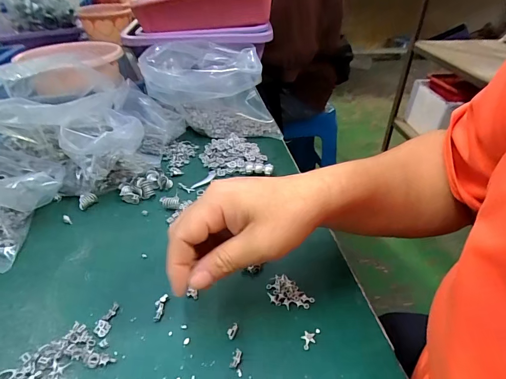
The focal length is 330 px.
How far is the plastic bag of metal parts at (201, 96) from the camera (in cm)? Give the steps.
Edge pixels: (139, 57), (282, 139)
Actual size: about 23.8 cm
Apparent size = sqrt((282 - 139)^2 + (139 - 57)^2) = 165 px
Distance = focal length * actual size / apparent size = 330 * 23.8 / 165 = 47.6 cm
